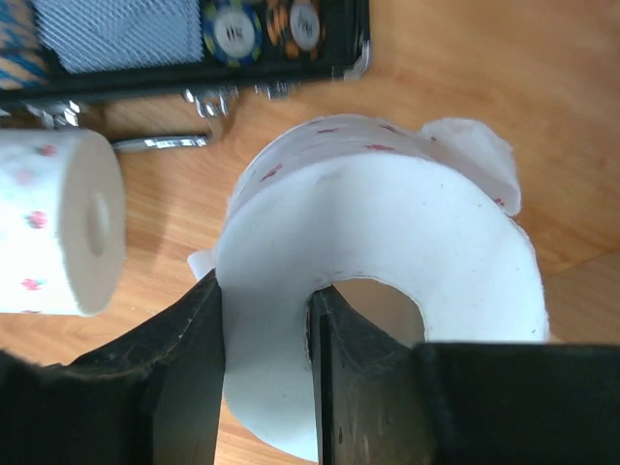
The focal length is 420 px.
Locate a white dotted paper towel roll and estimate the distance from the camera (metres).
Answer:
[384, 252], 0.123 metres

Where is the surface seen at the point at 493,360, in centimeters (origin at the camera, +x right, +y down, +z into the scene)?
(1.5, 1.0, 3.4)

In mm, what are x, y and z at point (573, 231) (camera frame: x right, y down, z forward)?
(215, -1, 349)

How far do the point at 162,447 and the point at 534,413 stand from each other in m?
0.060

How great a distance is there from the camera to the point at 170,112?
28.7 centimetres

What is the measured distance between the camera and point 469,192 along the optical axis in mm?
116

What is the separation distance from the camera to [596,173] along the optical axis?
33.9cm

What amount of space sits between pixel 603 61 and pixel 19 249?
0.404 meters

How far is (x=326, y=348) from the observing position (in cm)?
9.5

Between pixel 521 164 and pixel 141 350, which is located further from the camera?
pixel 521 164

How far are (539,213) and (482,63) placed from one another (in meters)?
0.127

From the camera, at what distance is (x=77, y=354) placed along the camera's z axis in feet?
1.061

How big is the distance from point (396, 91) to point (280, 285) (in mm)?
225

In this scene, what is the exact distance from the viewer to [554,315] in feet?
1.022

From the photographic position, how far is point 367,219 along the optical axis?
119mm

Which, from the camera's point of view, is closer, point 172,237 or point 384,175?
point 384,175

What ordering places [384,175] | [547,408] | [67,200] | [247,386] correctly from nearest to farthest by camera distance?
[547,408] < [384,175] < [247,386] < [67,200]

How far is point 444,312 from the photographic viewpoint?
13.1 centimetres
